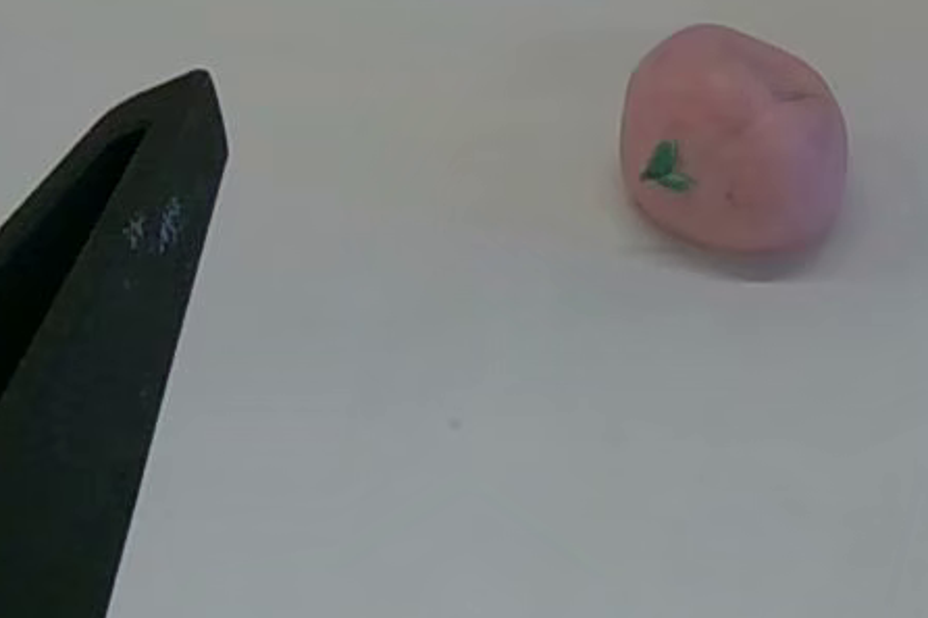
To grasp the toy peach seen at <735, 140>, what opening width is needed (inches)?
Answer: 2.3 inches
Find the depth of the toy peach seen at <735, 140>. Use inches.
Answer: 12.4 inches
